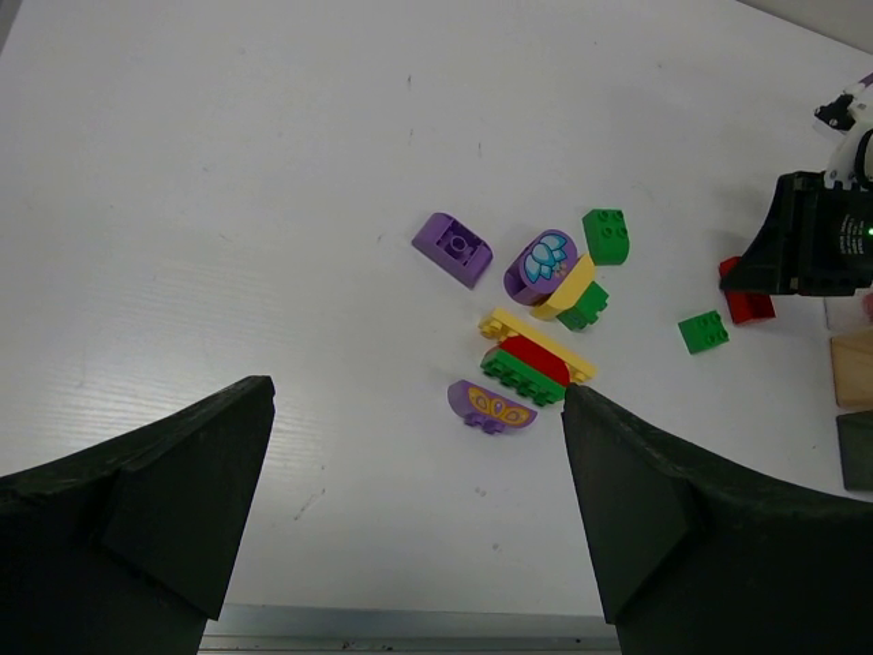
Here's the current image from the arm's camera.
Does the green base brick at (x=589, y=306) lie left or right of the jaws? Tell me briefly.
The answer is right.
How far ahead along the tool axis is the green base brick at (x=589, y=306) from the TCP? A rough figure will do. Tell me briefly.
About 21 cm along the axis.
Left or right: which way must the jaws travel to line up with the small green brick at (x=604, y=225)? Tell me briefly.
Hmm, right.
